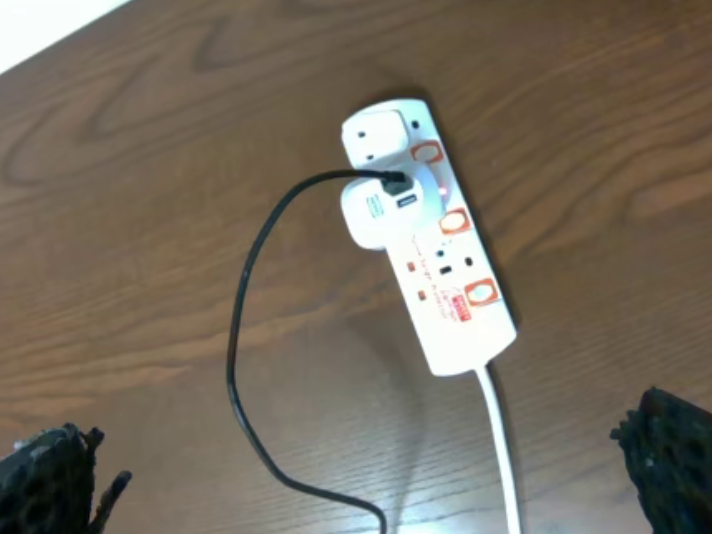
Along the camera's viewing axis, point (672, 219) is 37.5 centimetres out.
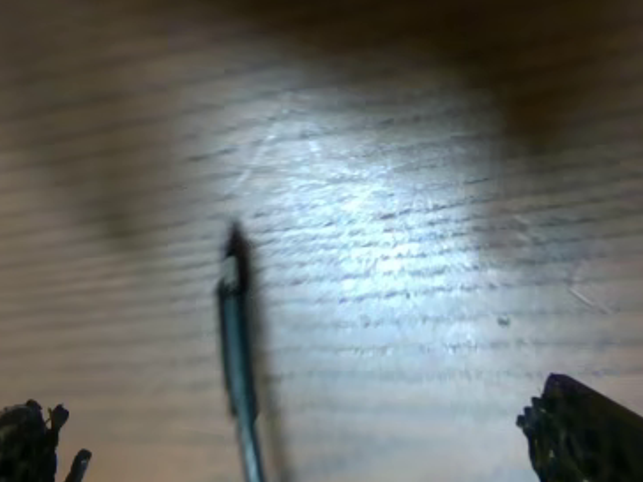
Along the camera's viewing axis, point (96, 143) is 10.2 centimetres out.
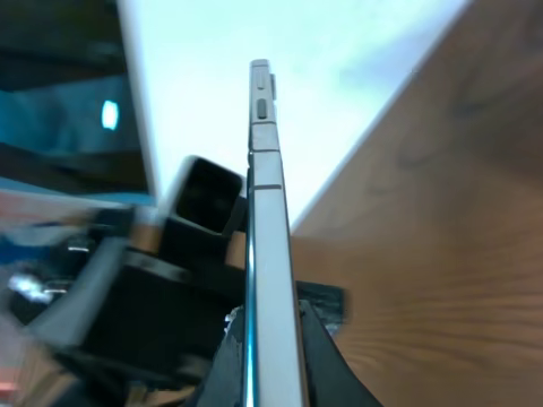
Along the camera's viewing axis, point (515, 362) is 28.0 centimetres out.
